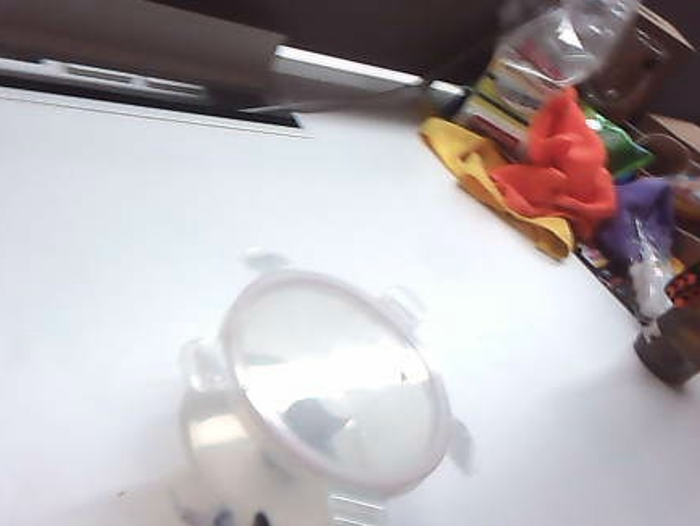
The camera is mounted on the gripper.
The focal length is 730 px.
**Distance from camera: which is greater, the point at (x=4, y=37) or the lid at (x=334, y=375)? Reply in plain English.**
When the point at (x=4, y=37) and the lid at (x=334, y=375) are compared by camera distance, the farther is the point at (x=4, y=37).

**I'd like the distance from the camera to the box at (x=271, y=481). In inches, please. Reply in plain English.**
The distance between the lens and the box at (x=271, y=481) is 18.3 inches.

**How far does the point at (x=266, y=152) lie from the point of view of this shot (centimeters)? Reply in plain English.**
Looking through the camera, the point at (x=266, y=152) is about 73.5 centimeters away.

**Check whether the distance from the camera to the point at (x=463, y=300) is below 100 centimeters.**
yes

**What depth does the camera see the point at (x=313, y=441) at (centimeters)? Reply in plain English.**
Relative to the camera, the point at (x=313, y=441) sits at a depth of 42.4 centimeters.

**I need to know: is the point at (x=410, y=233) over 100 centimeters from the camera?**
no

